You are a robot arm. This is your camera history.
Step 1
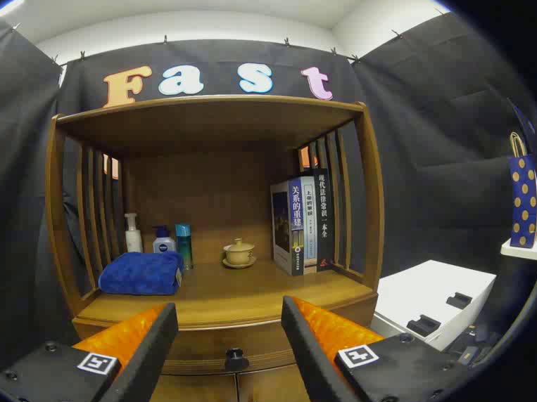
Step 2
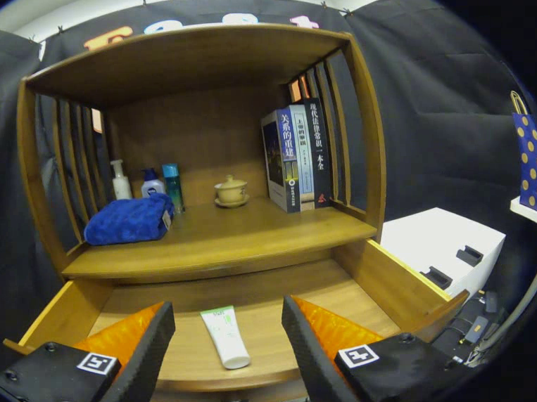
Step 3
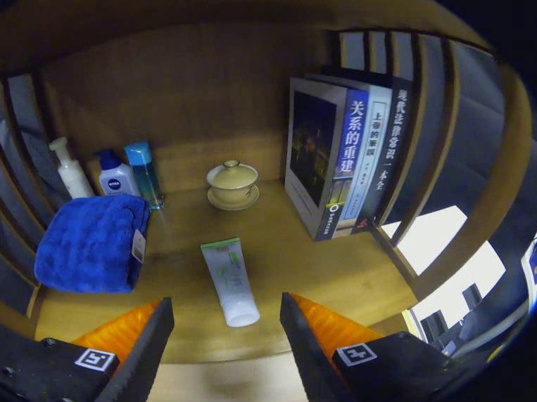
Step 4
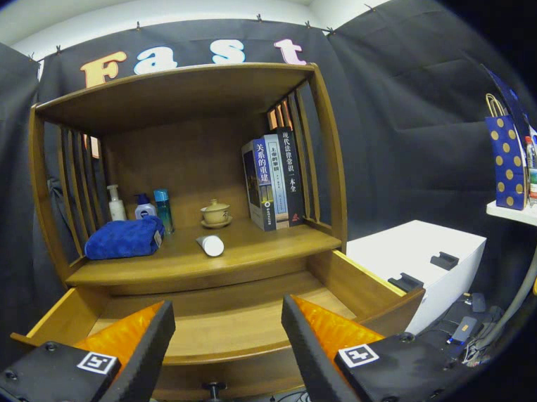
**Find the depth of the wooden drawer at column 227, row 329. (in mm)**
325 mm

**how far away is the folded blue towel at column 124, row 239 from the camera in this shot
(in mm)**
406 mm

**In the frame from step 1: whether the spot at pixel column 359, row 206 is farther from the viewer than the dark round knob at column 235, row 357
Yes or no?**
yes

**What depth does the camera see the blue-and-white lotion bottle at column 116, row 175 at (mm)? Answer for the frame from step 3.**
317 mm

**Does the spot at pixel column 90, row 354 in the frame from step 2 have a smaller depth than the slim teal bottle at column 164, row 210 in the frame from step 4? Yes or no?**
yes

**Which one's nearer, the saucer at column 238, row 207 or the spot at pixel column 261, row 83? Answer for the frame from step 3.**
the spot at pixel column 261, row 83

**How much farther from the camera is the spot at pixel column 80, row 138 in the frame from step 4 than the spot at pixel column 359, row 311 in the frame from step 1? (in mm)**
74 mm

